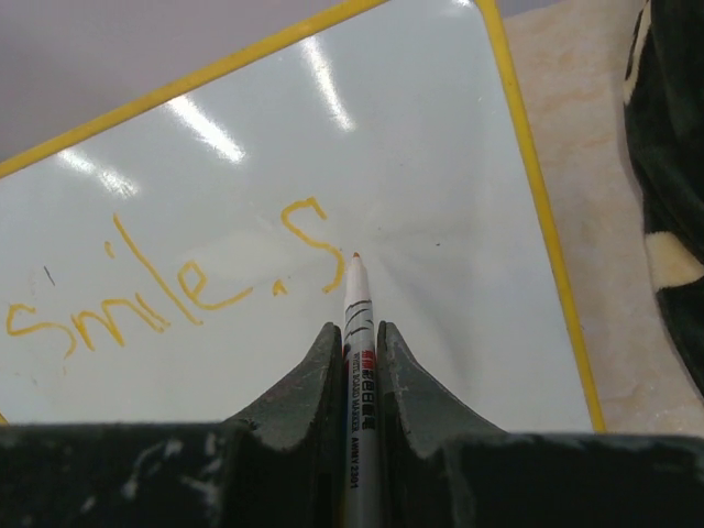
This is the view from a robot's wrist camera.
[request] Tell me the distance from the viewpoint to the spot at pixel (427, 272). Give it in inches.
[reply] roughly 8.6 inches
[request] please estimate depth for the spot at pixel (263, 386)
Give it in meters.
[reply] roughly 0.262 meters
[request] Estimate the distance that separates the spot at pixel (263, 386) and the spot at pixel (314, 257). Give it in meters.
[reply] roughly 0.084 meters
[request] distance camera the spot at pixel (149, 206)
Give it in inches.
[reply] roughly 9.0 inches
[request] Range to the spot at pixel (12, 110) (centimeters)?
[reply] roughly 67.7 centimeters
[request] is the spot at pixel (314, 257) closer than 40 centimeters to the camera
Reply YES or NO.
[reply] YES
